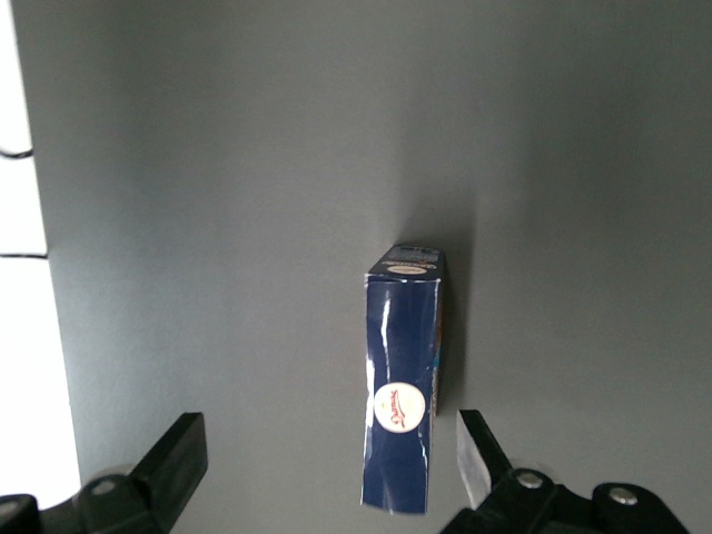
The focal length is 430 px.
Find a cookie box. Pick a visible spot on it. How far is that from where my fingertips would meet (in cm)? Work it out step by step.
Where the fingertips would meet: at (327, 411), depth ≈ 16.3 cm
Cookie box: at (403, 389), depth ≈ 23.2 cm
Forward = object depth - fingertip depth = 23.2 - 16.3 = 6.9 cm
Right of the fingertips ≈ 3.6 cm
Down from the fingertips ≈ 1.1 cm
Straight-line distance = √(forward² + right² + down²) = √(6.9² + 3.6² + 1.1²) = 7.9 cm
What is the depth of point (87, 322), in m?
0.416
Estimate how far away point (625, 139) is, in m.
0.301
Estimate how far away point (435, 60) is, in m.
0.313
